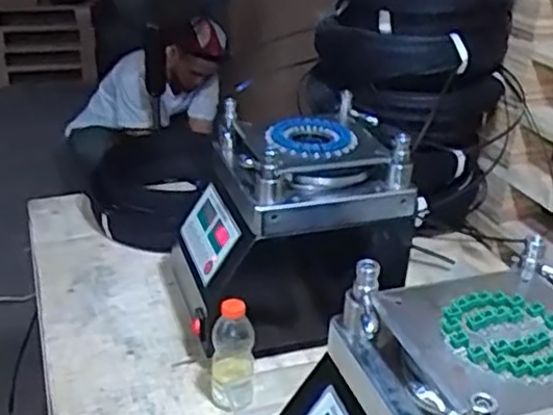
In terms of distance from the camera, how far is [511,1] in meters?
1.237

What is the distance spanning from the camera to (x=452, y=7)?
3.692ft

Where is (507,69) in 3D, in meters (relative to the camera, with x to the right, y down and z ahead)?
(0.424, -0.254, 1.290)

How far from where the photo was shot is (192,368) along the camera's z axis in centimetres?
93.7

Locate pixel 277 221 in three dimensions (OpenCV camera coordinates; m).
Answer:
(0.001, 0.017, 0.861)

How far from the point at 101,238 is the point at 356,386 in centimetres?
74.2

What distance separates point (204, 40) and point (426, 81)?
171.1 cm

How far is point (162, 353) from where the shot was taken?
3.164 ft

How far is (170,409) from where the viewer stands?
0.888 m

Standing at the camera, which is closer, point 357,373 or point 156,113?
point 357,373

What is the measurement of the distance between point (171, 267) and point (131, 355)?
20.5 centimetres

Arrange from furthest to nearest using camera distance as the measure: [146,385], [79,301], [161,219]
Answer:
[161,219] → [79,301] → [146,385]

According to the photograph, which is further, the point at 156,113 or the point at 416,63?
the point at 156,113

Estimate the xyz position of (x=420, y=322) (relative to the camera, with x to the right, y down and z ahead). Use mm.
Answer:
(121, 97, 589)

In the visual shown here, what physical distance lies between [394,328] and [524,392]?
12.5cm

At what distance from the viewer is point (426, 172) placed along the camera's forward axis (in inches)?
48.26

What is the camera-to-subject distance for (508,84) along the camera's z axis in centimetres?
124.2

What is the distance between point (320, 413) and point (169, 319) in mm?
432

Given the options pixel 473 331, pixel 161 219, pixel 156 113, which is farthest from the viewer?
pixel 156 113

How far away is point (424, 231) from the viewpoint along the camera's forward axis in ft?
4.187

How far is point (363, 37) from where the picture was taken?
1186 mm

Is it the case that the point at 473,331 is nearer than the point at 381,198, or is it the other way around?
the point at 473,331

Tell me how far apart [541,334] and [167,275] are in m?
0.670
